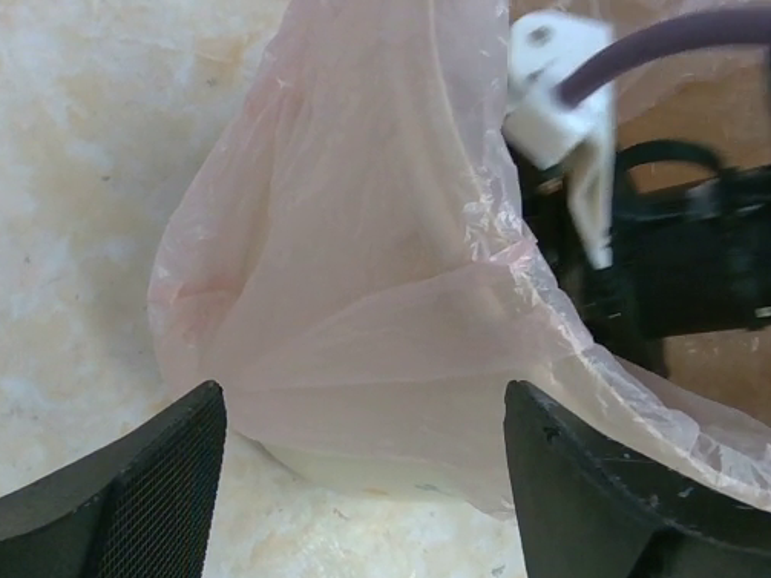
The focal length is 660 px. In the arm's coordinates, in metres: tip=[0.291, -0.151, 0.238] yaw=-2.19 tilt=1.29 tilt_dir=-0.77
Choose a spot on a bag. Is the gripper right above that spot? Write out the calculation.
Bag: at (356, 296)
Where the gripper would land: (161, 500)
Gap right in the image ≈ 0.009 m
Gap up in the image ≈ 0.036 m
Image right, in the arm's axes = (cos(yaw), sin(yaw)) = (cos(-2.19), sin(-2.19)) = (-0.580, -0.814)
Image up, in the arm's axes = (-sin(yaw), cos(yaw)) = (0.814, -0.580)
Move = gap right · image right + gap up · image up = 0.009 · (-0.580, -0.814) + 0.036 · (0.814, -0.580) = (0.024, -0.028) m
New position = tip + move = (0.291, -0.151) + (0.024, -0.028) = (0.315, -0.179) m
Length of the move = √(0.024² + (-0.028)²) = 0.037 m
Lined up (within 0.02 m)? 0.037 ≥ 0.02, so no
